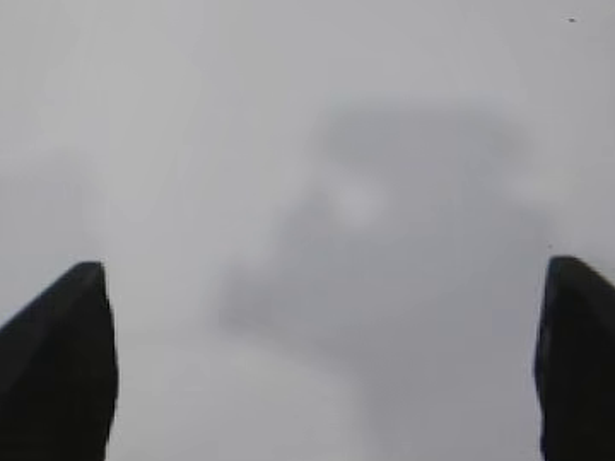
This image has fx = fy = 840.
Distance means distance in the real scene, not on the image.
point 533,267 distance from point 308,245: 10.8 cm.
depth of point 178,200: 40.0 cm.
measured depth of point 544,250: 40.5 cm.
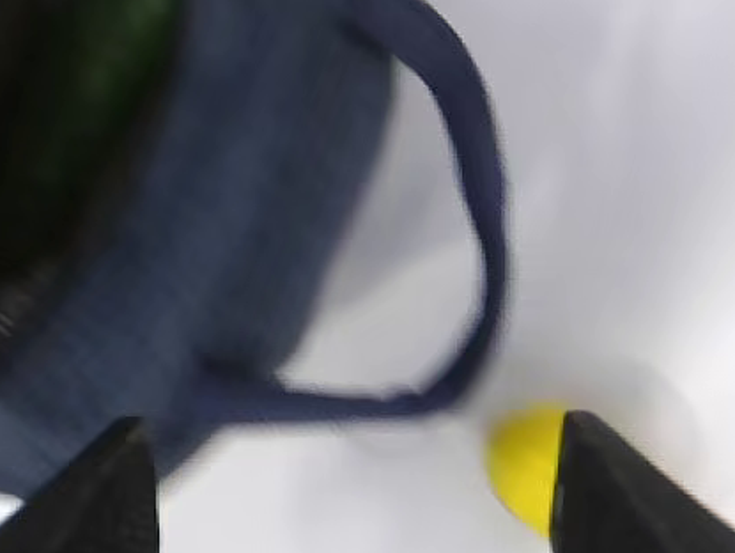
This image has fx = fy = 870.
point 730,114 distance from point 567,488: 26.7 cm.
depth of point 730,114: 33.4 cm.
measured depth of point 456,440: 35.1 cm.
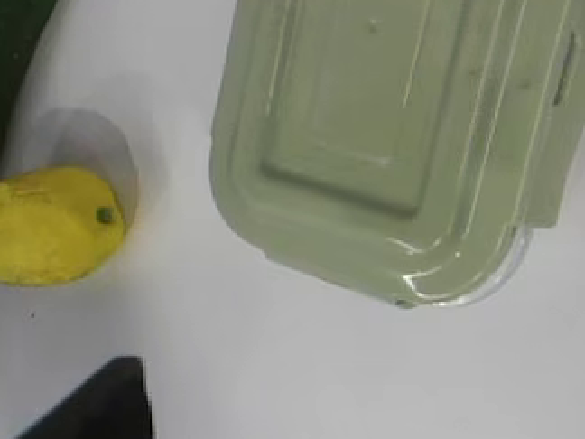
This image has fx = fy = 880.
point 94,300 distance from point 273,385: 9.4 cm.
depth of point 242,409: 34.2 cm.
measured depth of point 273,385: 33.4 cm.
